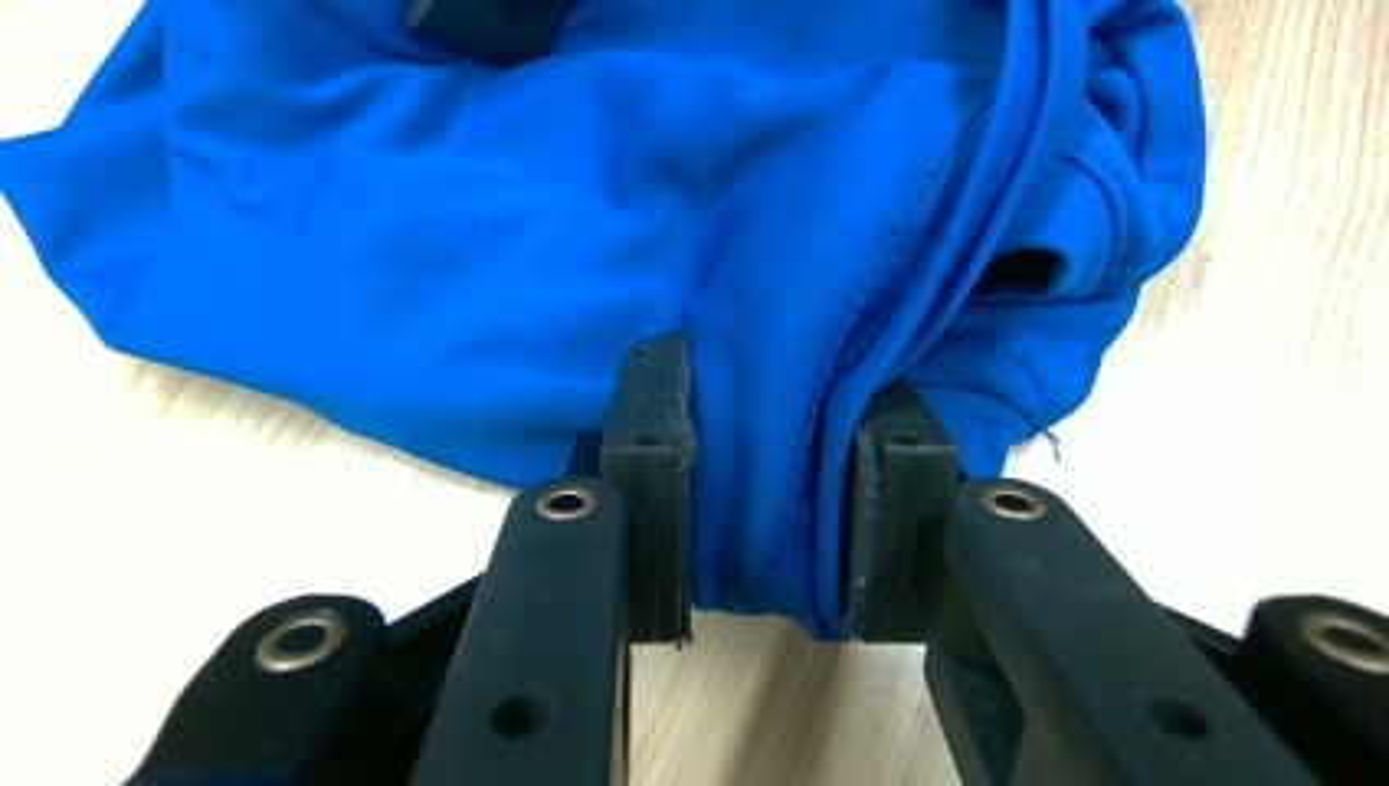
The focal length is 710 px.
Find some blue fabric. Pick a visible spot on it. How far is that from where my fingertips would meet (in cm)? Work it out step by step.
Where the fingertips would meet: pixel (758, 406), depth ≈ 11.2 cm
Blue fabric: pixel (869, 188), depth ≈ 8.4 cm
Forward = object depth − fingertip depth = 8.4 − 11.2 = -2.8 cm
Right of the fingertips ≈ 1.1 cm
Down from the fingertips ≈ -2.6 cm
Distance = √(forward² + right² + down²) = √((-2.8)² + 1.1² + (-2.6)²) = 4.0 cm
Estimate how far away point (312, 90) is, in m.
0.121
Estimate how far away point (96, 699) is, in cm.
10.9
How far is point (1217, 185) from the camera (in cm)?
12.5
